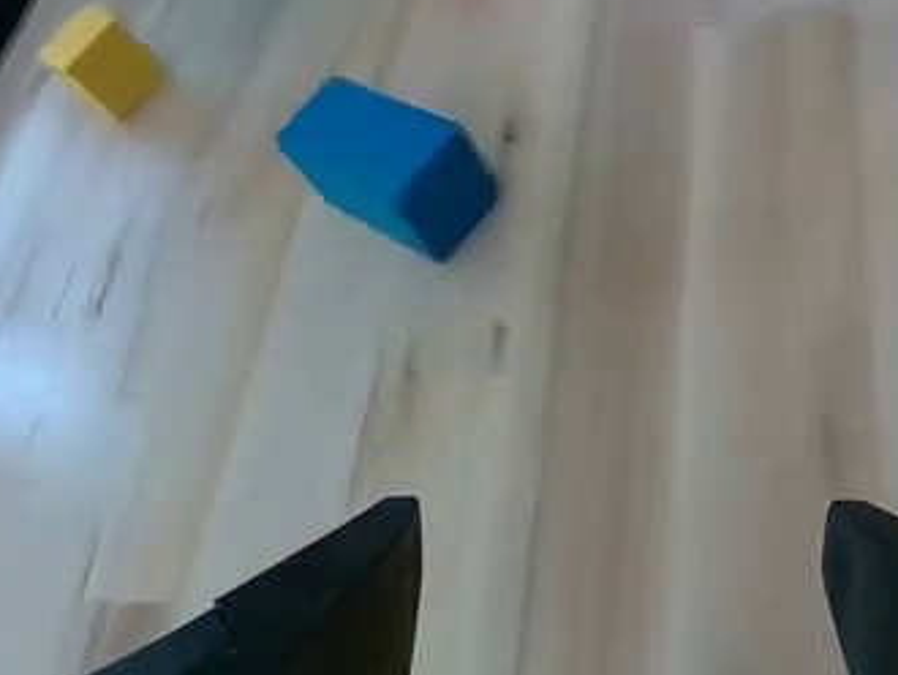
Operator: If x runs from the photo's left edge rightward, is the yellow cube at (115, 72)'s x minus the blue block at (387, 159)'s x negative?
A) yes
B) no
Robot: A)
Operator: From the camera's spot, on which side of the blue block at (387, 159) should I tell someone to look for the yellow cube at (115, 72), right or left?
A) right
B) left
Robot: B)
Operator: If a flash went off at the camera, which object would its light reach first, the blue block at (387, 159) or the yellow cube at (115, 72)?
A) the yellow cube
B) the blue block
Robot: B)
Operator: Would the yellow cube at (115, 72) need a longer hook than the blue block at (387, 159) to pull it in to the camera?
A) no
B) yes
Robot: B)
